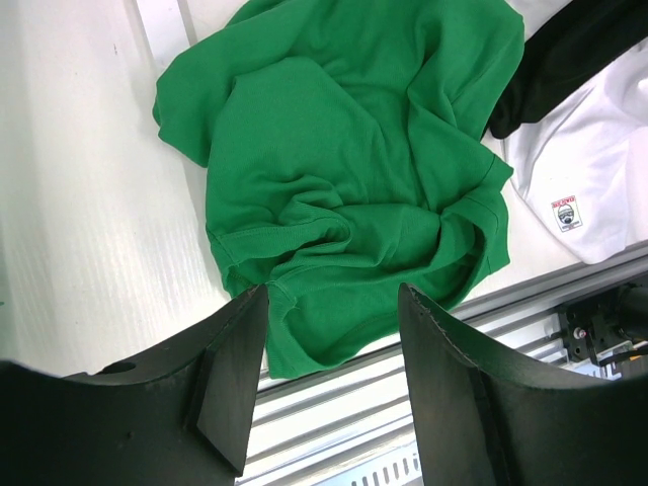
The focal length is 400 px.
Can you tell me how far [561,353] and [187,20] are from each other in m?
0.51

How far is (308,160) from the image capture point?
32.6 centimetres

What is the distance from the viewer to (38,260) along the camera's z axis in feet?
0.93

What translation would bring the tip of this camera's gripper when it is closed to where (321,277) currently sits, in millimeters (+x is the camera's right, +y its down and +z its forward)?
(-7, 9, 173)

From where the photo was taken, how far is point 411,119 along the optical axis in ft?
1.16

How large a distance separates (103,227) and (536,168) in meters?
0.41

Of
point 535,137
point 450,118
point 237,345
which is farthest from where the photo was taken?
point 535,137

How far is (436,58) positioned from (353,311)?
0.22 meters

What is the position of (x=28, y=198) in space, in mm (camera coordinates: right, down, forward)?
(-215, -32, 280)

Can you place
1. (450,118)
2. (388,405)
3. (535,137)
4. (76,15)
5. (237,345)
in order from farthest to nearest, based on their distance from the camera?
(535,137) > (388,405) > (450,118) > (76,15) > (237,345)

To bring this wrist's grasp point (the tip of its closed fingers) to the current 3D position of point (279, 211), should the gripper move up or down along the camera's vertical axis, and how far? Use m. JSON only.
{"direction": "up", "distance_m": 0.046}

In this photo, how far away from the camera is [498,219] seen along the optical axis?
1.154 ft

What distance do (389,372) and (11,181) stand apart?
0.34m

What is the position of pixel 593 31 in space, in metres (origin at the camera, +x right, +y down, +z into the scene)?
(0.220, -0.176, 0.325)

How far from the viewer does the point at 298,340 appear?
339 mm

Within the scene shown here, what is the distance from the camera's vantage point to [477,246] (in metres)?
0.36

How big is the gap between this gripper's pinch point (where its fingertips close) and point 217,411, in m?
0.07

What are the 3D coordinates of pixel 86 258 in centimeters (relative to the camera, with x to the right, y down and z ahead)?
(-18.1, 1.1, 29.3)

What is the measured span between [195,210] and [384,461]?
0.957 feet

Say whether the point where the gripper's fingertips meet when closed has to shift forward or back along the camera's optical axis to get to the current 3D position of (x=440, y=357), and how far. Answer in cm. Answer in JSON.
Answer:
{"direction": "back", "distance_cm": 5.9}

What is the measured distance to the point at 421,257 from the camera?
36.5cm

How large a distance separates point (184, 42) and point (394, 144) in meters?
0.19

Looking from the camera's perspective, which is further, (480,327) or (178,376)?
(480,327)

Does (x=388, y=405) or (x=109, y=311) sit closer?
(x=109, y=311)

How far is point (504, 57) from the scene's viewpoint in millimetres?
320

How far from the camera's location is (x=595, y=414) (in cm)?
4.2

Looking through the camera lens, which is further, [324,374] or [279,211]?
[324,374]
